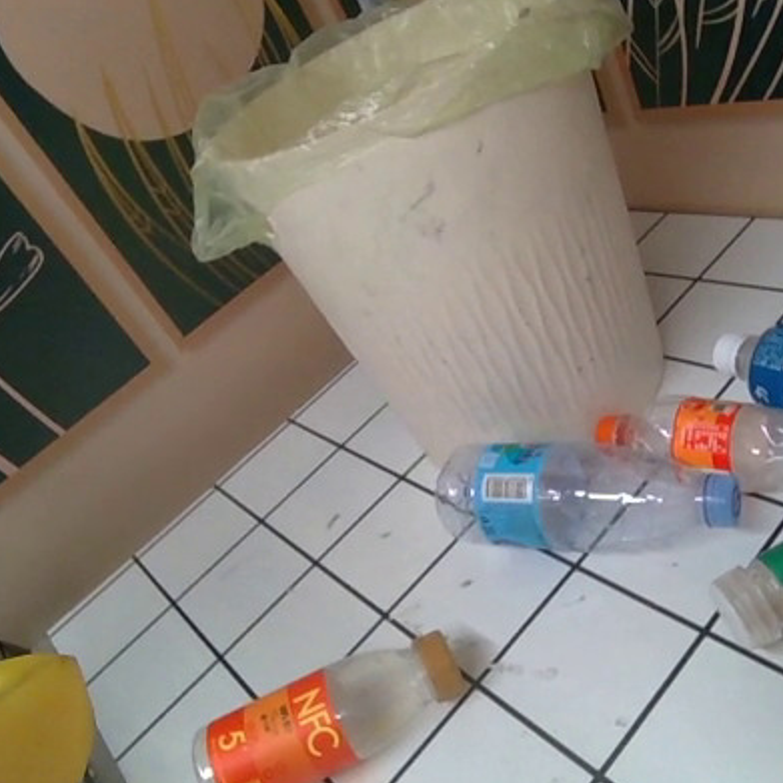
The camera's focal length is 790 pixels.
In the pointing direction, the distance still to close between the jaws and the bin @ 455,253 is 391 mm.
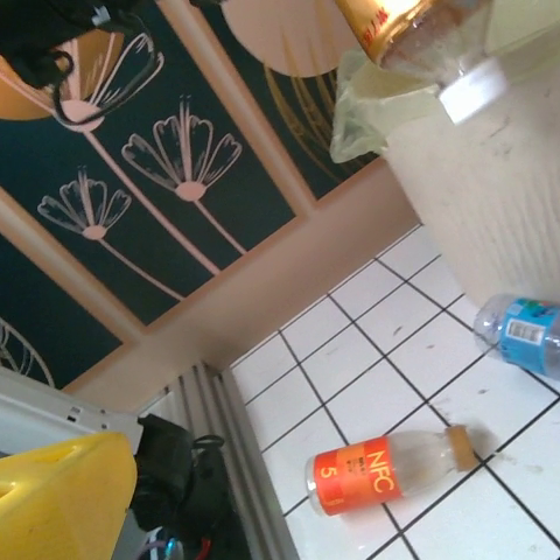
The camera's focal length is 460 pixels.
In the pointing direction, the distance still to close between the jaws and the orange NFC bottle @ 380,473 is 227 mm.
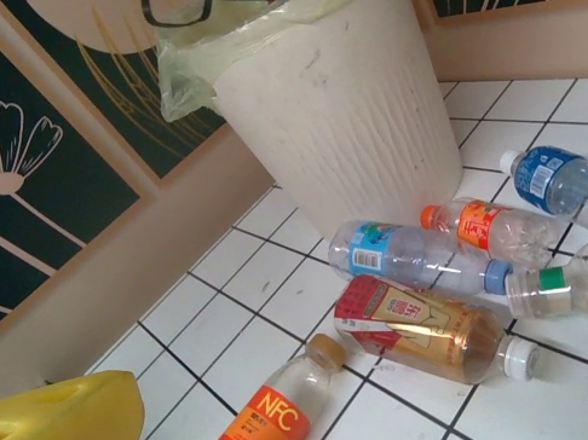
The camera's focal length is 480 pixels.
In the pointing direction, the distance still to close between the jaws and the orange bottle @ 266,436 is 204 mm.
